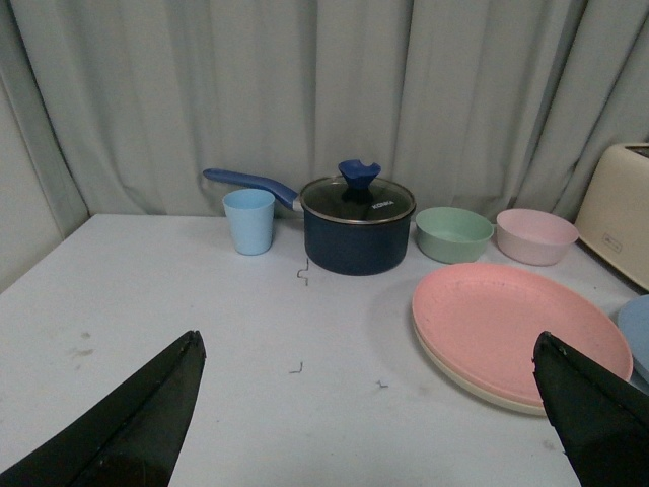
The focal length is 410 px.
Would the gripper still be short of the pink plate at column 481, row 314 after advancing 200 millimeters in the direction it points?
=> yes
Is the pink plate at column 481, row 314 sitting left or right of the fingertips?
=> right
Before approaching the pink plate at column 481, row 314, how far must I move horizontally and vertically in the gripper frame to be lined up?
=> right 184 millimeters, down 247 millimeters
